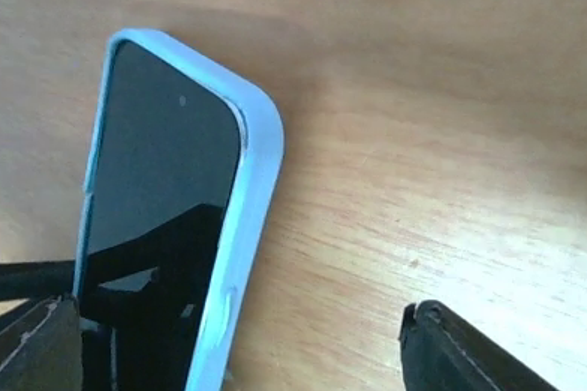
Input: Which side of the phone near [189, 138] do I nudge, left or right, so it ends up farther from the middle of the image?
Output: Right
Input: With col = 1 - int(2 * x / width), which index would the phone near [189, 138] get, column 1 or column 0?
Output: Column 1
